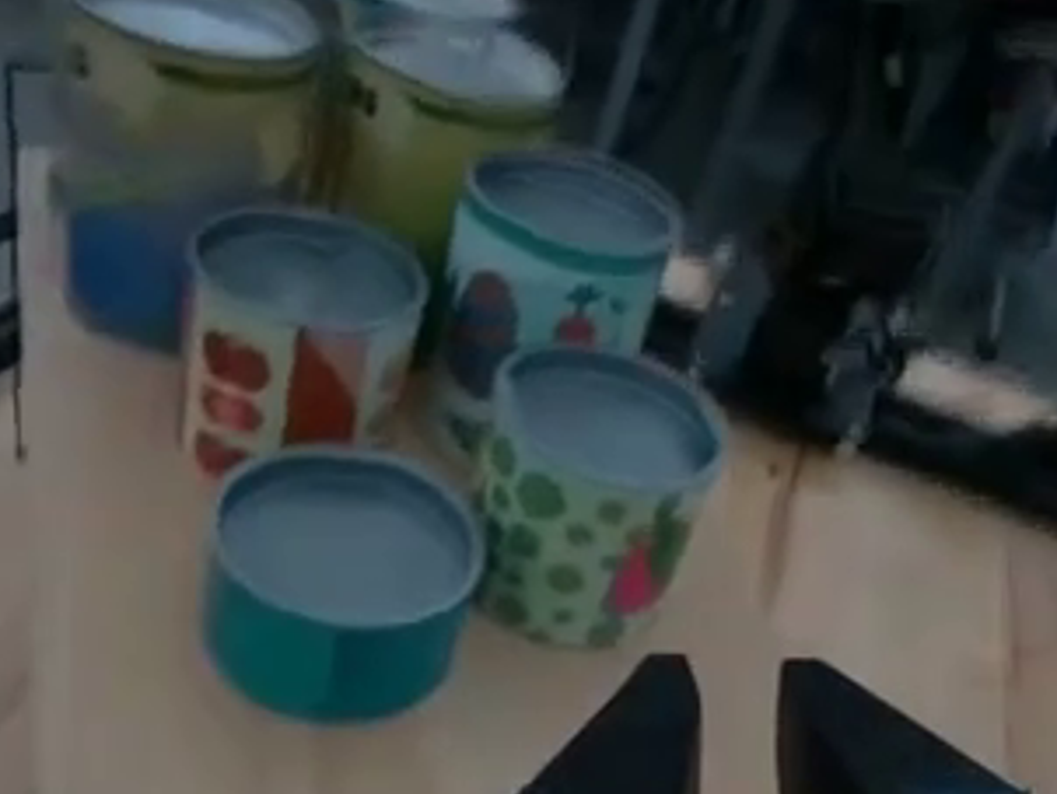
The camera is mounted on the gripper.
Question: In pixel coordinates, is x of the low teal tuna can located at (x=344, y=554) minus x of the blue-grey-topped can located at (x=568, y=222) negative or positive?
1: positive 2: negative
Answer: 2

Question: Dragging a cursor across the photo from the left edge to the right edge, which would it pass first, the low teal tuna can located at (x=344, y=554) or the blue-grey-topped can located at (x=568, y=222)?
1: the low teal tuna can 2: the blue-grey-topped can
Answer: 1

